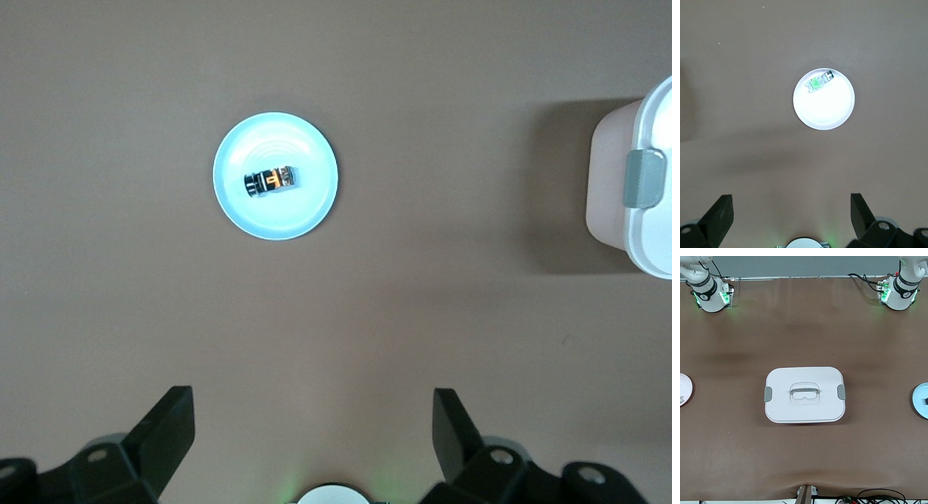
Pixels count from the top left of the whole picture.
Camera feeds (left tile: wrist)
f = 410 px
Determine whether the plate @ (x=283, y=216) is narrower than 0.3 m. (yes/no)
yes
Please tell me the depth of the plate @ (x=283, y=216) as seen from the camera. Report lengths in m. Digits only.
0.622
